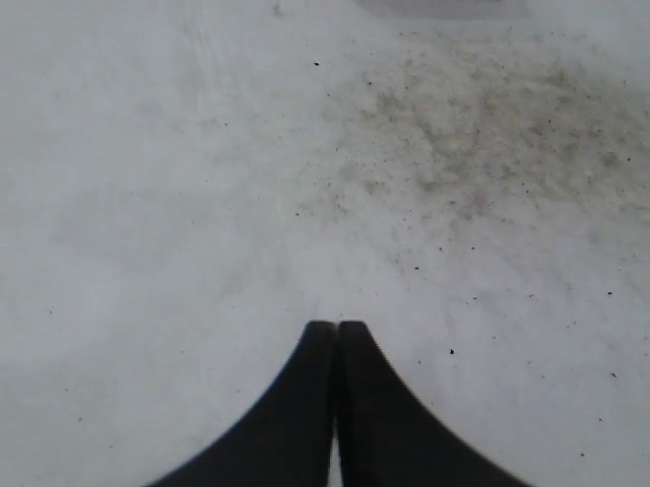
**Question:** Let me know whether the bench @ (152, 223) is farther from the camera than 360 mm.
**Answer:** no

**Question:** Distance of point (492, 87) from the lens? (Unit: mm) Leave out the unit.
**Answer:** 344

**Question:** More than 400 mm between the camera and point (39, 81)?
**Answer:** no

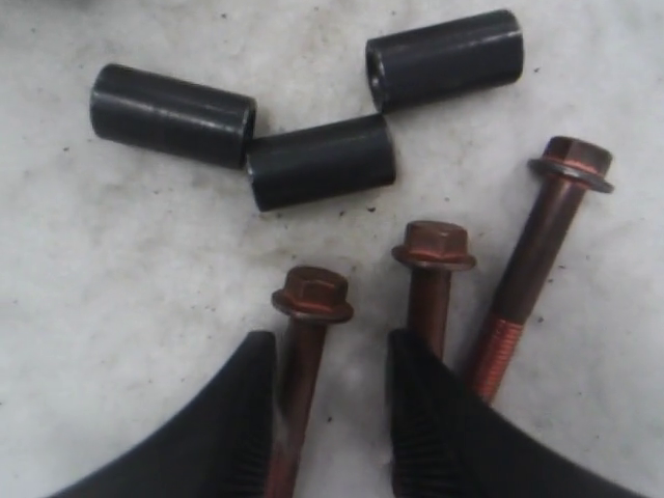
**Question:** Let me know whether the rusty bolt @ (299, 363) is farther from the camera than 60 mm.
**Answer:** yes

**Question:** Distance of point (635, 437) from the lens? (Unit: mm) Leave out the unit.
**Answer:** 143

**Question:** More than 60 mm between the camera and the white cloth @ (94, 312)?
**Answer:** yes

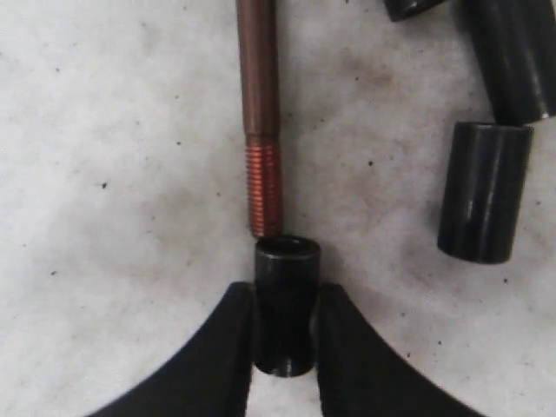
**Question:** Let me know whether the copper bolt @ (261, 114) is farther from the camera than 180 mm.
**Answer:** no

**Question:** Distance of point (375, 168) from the lens? (Unit: mm) Leave out the unit.
**Answer:** 118

**Question:** More than 200 mm between the camera and the short black sleeve @ (286, 317)?
**Answer:** no

